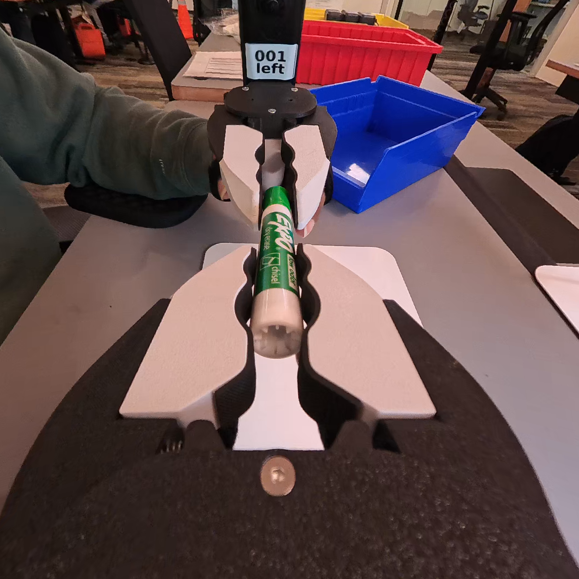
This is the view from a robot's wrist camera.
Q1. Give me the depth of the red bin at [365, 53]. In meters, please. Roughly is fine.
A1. 0.69 m.

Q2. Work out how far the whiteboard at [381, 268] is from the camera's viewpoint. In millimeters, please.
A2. 359 mm.

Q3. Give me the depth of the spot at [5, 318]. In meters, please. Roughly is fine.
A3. 0.26 m.

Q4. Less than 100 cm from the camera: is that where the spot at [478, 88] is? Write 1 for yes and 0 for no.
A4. 0

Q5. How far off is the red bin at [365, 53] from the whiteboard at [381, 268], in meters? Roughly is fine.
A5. 0.64 m.

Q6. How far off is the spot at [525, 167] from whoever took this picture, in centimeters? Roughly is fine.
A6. 58 cm.

